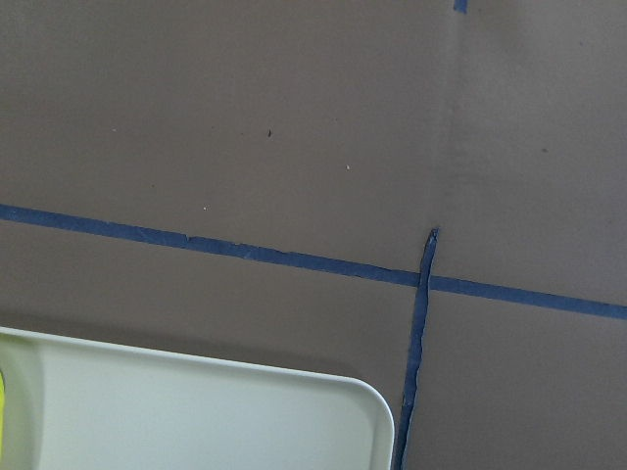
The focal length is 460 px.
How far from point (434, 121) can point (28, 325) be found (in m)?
0.312

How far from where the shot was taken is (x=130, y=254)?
1.007ft

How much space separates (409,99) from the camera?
0.335 m

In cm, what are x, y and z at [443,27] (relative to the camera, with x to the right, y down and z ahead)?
(9.7, -15.8, 34.3)

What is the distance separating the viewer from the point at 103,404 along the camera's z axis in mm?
293

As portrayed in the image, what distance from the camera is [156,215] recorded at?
31.1cm

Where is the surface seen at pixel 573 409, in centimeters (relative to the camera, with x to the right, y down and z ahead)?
(18.4, 12.2, 32.2)

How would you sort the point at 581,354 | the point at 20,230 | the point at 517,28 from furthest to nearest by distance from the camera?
the point at 517,28, the point at 581,354, the point at 20,230

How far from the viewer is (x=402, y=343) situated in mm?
316

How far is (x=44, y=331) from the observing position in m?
0.297

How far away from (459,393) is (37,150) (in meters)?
0.334

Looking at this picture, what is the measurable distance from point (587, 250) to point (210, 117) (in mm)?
290

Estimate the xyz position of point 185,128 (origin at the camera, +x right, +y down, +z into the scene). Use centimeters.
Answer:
(-9.0, -7.6, 31.9)

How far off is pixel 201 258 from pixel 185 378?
8.0 cm

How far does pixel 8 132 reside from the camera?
309 mm

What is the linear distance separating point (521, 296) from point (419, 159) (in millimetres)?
123

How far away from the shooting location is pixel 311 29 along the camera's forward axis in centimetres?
33.4

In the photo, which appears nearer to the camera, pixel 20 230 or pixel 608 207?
pixel 20 230

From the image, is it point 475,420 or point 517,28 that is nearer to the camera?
point 475,420

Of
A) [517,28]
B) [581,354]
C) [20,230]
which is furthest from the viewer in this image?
[517,28]

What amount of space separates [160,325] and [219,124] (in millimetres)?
144

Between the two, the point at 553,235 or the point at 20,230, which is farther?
the point at 553,235

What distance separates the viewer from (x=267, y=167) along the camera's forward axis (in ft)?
1.053
